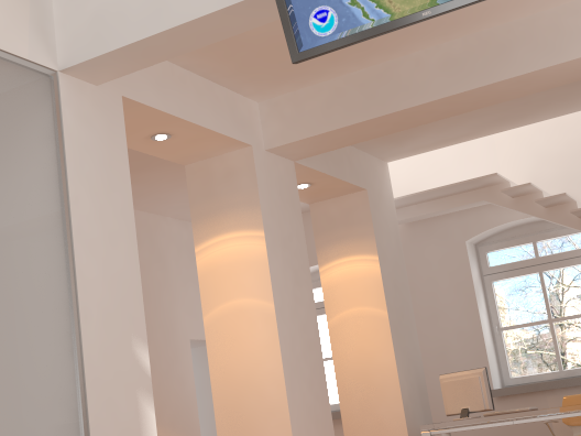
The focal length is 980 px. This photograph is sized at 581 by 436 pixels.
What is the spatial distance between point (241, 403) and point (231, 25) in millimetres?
3129

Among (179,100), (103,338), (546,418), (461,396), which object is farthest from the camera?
(461,396)

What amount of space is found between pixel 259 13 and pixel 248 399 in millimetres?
3189

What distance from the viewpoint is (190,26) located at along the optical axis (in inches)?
206

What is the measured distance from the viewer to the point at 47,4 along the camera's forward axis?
559cm

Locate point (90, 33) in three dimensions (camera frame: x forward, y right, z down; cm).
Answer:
(546, -113, -105)

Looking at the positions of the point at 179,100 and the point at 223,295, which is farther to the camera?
the point at 223,295

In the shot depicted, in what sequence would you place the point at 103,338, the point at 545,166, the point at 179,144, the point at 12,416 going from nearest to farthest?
the point at 12,416 < the point at 103,338 < the point at 179,144 < the point at 545,166

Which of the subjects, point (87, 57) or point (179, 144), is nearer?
point (87, 57)

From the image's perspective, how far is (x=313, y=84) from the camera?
24.7ft

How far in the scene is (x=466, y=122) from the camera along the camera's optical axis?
9.16 m

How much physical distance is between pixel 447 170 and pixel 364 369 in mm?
2937

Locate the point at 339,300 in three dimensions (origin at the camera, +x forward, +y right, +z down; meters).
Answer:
(9.46, 0.47, 0.79)

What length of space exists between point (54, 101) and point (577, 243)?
8.61m

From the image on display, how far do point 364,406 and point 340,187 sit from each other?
6.74ft

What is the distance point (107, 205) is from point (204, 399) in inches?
259

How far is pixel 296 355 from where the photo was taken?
7.39 metres

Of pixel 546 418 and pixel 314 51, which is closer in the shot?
pixel 314 51

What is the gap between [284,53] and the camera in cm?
684

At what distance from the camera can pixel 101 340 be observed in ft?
17.6

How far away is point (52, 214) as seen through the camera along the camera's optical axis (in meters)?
5.24

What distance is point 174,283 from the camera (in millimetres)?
10953

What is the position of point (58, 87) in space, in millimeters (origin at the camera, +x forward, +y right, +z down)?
(5520, -1330, -748)
